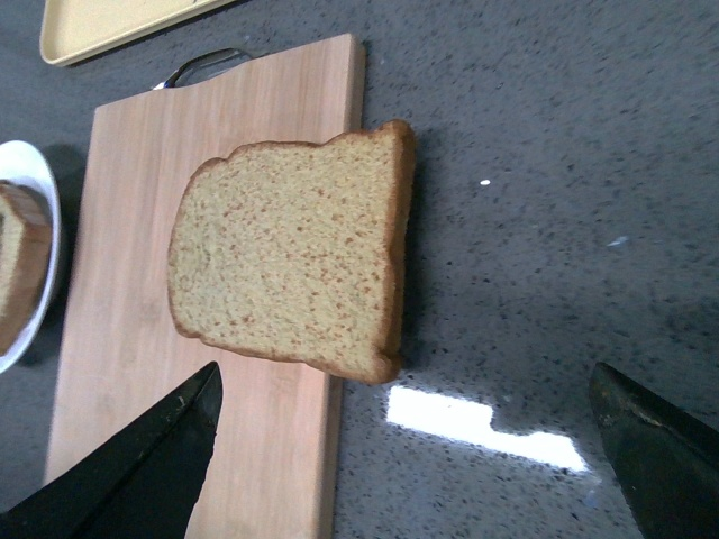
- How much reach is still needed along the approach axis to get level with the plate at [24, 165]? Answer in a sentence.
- Looking down the gripper's axis, the fingertips are behind the plate at [24, 165] by 288mm.
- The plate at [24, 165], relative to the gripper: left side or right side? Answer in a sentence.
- The plate at [24, 165] lies to the gripper's left.
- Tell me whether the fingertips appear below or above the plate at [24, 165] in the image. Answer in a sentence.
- The fingertips appear below the plate at [24, 165] in the image.
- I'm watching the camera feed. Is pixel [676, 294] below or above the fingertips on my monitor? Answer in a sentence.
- In the picture, pixel [676, 294] is above the fingertips.
